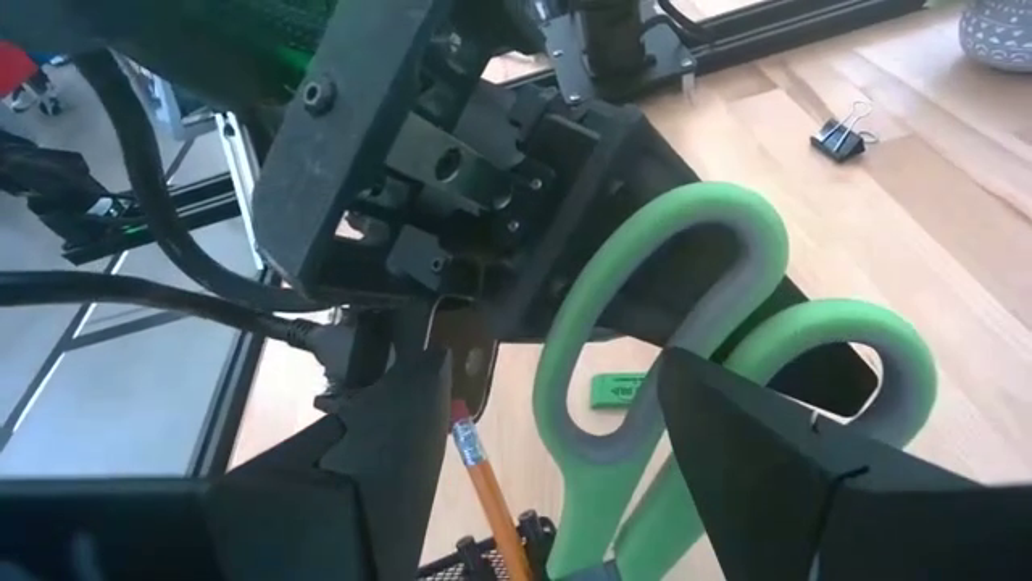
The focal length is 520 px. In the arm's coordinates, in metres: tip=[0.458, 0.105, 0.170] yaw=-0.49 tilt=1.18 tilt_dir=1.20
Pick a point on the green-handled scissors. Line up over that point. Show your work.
Green-handled scissors: at (600, 460)
Where the gripper would land: (571, 387)
Offset right in the image ~ 0.002 m
Offset up in the image ~ -0.006 m
Image right, in the arm's axes = (cos(yaw), sin(yaw)) = (cos(-0.49), sin(-0.49)) = (0.882, -0.471)
Image up, in the arm's axes = (-sin(yaw), cos(yaw)) = (0.471, 0.882)
Move = offset right * image right + offset up * image up = 0.002 * (0.882, -0.471) + (-0.006) * (0.471, 0.882) = (-0.001, -0.006) m
Goal = tip + move = (0.458, 0.105) + (-0.001, -0.006) = (0.457, 0.099) m
Distance to move = sqrt((-0.001)**2 + (-0.006)**2) = 0.006 m
Lined up already (within 0.02 m)? 0.006 < 0.02, so yes
